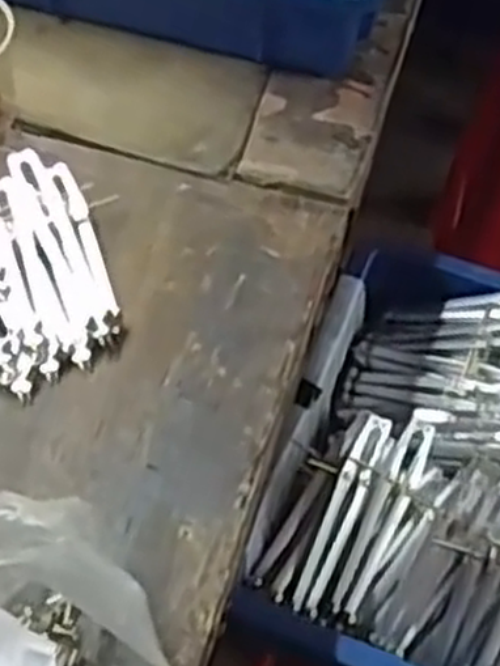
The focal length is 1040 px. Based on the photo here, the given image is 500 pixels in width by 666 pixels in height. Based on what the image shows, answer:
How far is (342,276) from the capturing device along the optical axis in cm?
68.9

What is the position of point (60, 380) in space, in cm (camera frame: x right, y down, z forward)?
(-9.6, 2.4, 52.1)

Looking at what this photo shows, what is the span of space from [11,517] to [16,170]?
0.750ft

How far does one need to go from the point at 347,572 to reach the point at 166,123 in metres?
0.286

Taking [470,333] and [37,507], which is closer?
[37,507]

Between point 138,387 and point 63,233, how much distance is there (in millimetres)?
101

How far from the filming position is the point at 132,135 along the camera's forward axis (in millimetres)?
629

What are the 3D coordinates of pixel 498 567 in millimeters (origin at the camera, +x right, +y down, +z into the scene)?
(128, 122, 560)

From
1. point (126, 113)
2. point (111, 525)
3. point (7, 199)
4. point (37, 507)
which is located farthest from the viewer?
point (126, 113)

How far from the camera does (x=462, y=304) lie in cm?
69.3

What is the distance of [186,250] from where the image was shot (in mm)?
577

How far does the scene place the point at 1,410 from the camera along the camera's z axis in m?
0.510

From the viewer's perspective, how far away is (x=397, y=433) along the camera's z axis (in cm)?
57.6

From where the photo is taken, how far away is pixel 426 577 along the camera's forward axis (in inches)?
22.45

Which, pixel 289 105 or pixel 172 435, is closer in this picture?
pixel 172 435

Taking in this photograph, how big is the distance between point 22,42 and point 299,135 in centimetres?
19.3

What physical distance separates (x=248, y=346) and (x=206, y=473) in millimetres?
78

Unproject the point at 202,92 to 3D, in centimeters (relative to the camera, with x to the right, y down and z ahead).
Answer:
(-3.1, -15.5, 65.8)

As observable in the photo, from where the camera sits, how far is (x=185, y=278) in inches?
22.30

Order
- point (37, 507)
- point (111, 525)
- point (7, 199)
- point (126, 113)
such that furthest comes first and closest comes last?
point (126, 113)
point (7, 199)
point (111, 525)
point (37, 507)

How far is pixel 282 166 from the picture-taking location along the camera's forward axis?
621mm

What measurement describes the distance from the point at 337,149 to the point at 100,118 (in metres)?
0.147

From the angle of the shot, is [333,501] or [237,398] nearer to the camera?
[237,398]
